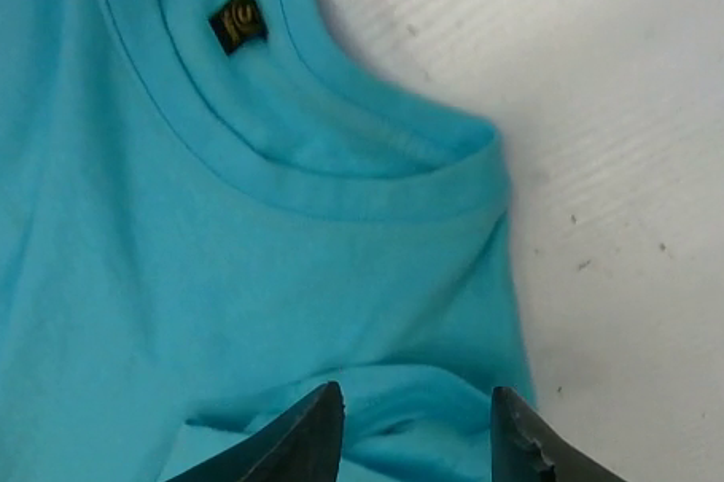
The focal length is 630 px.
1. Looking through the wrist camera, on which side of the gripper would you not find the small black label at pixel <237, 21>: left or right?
right
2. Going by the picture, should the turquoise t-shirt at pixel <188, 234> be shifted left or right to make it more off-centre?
left
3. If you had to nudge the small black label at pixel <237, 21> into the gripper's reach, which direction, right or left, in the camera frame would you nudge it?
right
